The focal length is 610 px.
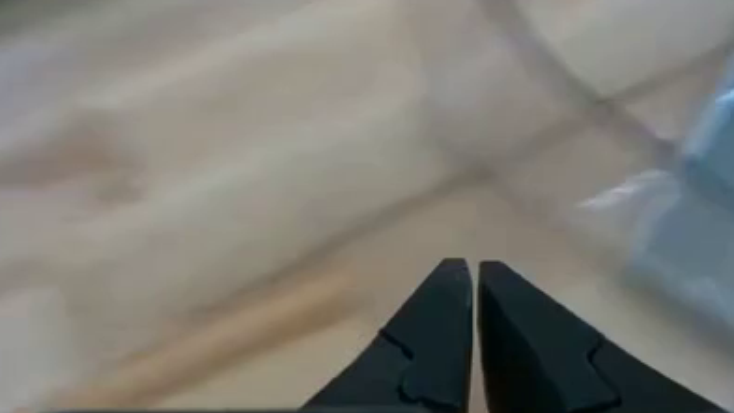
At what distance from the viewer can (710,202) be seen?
196 mm

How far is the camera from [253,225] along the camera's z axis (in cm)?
20.2

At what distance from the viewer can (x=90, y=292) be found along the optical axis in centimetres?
19.7

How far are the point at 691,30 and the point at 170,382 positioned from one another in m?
0.22

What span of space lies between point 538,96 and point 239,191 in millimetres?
109

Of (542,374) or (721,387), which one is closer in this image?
(542,374)

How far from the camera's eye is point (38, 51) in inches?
8.89

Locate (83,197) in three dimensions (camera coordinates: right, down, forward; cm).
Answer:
(-9.3, -0.3, 20.7)

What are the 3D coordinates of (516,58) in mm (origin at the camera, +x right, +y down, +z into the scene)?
(55, -54, 217)

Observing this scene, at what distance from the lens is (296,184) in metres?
0.21

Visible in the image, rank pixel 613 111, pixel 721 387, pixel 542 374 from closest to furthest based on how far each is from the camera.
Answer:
pixel 542 374
pixel 721 387
pixel 613 111

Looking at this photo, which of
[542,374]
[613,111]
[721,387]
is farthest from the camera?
[613,111]

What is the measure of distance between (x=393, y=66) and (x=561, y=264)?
0.09 metres

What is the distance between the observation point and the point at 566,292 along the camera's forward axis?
19.0cm

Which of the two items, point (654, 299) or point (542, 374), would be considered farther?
point (654, 299)

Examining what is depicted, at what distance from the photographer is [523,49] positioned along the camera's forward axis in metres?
0.22

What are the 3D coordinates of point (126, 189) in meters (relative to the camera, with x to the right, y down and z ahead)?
(-0.079, -0.006, 0.208)

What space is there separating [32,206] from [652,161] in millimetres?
209

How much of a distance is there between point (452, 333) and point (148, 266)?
147 millimetres

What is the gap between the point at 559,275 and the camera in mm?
191

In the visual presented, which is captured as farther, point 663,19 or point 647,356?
point 663,19

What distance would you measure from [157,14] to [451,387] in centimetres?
20.8

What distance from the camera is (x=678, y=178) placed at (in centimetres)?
19.9
